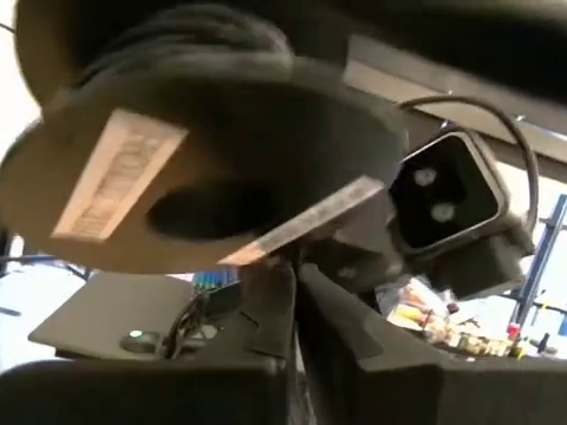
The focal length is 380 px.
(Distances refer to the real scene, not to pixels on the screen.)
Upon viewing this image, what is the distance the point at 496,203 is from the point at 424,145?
0.127ft

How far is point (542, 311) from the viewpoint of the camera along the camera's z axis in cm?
402.2

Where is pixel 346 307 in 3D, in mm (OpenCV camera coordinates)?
(12, 19, 77)

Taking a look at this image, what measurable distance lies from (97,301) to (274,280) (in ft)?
3.69

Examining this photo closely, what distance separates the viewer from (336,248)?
138 millimetres

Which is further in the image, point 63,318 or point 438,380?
point 63,318

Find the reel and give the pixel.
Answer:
(204, 177)

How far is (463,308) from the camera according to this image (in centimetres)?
247.4

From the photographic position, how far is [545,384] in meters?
0.04

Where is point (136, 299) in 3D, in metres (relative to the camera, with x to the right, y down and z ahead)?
(-0.451, 0.266, 1.139)

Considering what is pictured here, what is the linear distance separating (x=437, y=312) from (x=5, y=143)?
283.7 centimetres

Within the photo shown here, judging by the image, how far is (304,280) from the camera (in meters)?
0.09

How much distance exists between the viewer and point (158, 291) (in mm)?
1241

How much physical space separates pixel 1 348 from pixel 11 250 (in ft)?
3.02

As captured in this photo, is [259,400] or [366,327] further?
[366,327]

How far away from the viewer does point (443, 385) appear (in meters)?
0.04

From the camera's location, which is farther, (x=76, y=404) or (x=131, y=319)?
(x=131, y=319)

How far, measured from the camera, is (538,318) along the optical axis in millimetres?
4025
